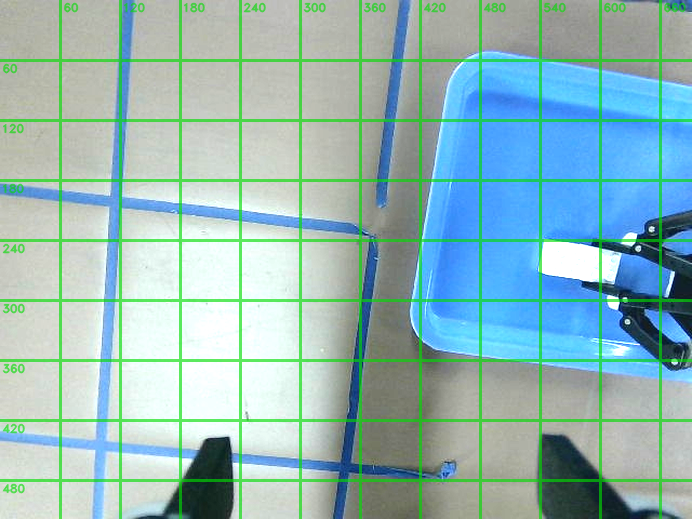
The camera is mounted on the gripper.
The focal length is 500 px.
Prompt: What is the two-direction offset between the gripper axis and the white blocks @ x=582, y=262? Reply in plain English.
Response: The move is 0.20 m right and 0.02 m up.

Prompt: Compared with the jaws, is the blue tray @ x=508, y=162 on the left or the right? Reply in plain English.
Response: Right.

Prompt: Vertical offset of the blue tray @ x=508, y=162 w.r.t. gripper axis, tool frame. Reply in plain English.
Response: Looks like 0.11 m up.

